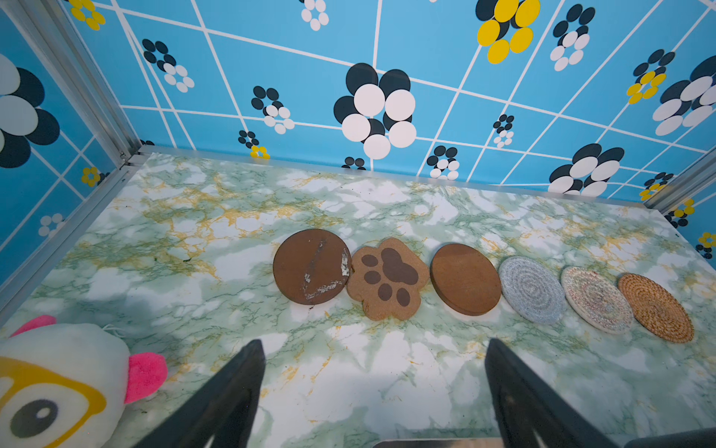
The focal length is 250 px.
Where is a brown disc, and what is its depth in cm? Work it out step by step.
Location: (311, 260)
Edges: (273, 266), (349, 266)
Apparent size = 349 - 273 = 76 px
Actual size ~ 11.0 cm
Depth = focal length * actual size / apparent size = 250 * 11.0 / 76 = 36.2 cm
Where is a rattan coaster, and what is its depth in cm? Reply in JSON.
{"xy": [595, 297], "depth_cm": 40.6}
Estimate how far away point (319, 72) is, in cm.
41.7
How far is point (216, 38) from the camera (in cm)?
37.8
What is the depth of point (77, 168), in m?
0.416
